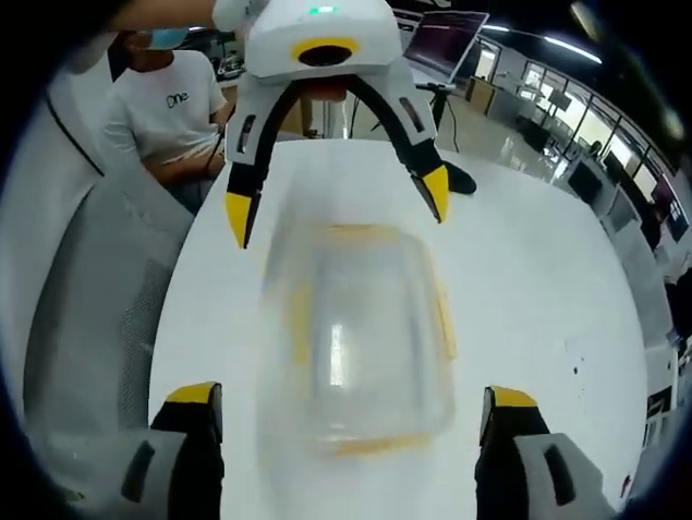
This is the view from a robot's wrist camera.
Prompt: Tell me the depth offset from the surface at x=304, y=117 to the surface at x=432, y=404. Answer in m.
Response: about -1.389 metres

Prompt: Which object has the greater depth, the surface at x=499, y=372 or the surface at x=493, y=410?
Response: the surface at x=499, y=372

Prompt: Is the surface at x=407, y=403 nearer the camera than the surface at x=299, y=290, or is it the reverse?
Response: the surface at x=407, y=403

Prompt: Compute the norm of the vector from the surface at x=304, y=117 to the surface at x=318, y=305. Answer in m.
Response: about 1.821 metres

